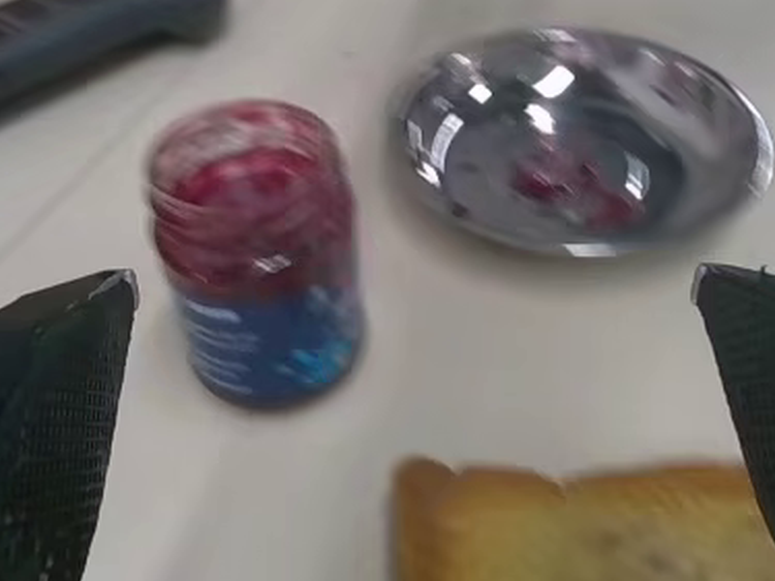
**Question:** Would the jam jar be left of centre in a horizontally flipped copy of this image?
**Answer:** no

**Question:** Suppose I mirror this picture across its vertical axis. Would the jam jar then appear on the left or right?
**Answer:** right

